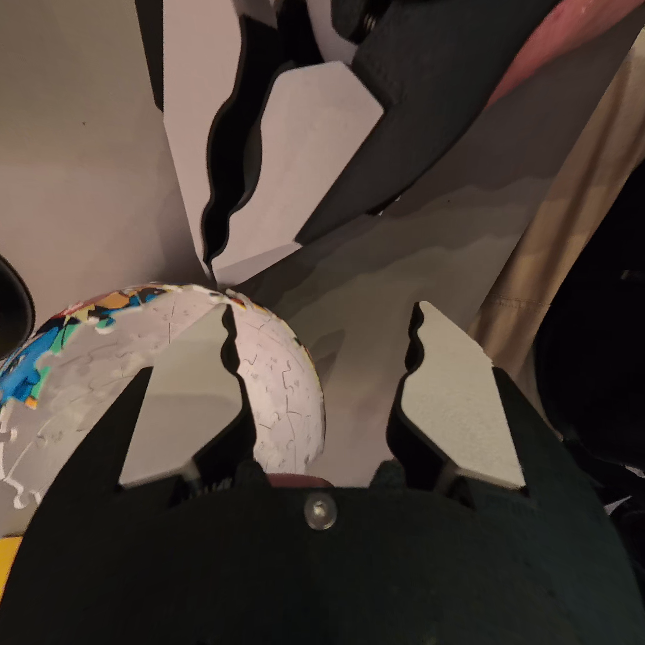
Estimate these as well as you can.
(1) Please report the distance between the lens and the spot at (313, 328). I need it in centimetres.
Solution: Around 20 centimetres
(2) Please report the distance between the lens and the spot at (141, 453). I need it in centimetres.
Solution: Around 6 centimetres
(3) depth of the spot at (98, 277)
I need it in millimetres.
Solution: Around 155 millimetres
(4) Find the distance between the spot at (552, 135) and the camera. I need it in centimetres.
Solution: Around 18 centimetres
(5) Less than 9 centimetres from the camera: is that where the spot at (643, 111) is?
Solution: No
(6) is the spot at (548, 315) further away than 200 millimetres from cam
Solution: Yes
